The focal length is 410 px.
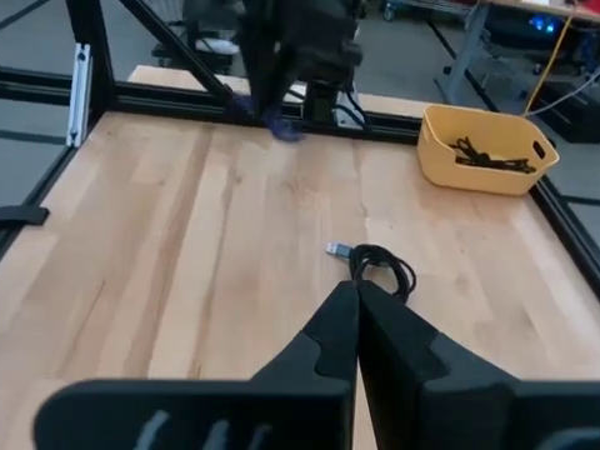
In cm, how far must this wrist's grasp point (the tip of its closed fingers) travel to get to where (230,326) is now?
32.8

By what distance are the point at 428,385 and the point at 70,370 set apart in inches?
15.52

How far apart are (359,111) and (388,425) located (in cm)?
69.6

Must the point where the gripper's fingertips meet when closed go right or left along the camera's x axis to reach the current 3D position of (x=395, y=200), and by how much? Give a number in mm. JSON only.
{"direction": "right", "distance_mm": 128}

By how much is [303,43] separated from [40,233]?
36.5cm

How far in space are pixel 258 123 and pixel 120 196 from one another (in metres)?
0.264

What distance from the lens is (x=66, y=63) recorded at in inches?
98.89

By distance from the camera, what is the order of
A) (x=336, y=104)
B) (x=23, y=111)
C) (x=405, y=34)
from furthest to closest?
(x=405, y=34), (x=23, y=111), (x=336, y=104)

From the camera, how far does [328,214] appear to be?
0.558m

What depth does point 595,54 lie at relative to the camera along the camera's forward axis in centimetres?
331.5

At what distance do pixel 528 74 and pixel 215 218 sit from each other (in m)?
3.540

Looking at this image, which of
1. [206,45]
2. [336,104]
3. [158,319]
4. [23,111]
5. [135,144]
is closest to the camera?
[158,319]

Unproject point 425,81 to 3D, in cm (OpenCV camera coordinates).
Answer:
(94.6, -107.8, 300.1)

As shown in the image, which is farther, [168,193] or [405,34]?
[405,34]

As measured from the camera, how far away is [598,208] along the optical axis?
2.099 meters

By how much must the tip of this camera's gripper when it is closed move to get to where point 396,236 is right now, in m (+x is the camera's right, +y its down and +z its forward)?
(0.117, -0.003, 0.433)

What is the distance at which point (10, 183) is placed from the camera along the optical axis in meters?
1.721

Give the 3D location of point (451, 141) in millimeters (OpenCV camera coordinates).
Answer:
(266, -146, 698)

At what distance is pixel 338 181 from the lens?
0.614 m

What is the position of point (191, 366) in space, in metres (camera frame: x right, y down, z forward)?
(-0.101, 0.132, 0.378)

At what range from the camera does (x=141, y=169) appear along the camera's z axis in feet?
1.894

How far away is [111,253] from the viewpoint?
464mm

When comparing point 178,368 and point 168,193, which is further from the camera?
point 168,193

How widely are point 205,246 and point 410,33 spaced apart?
3991mm

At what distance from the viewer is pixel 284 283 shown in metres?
0.463

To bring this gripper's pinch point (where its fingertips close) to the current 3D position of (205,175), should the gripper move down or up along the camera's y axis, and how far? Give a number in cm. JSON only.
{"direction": "up", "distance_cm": 9.0}

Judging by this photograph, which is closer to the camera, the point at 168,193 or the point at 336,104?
the point at 168,193
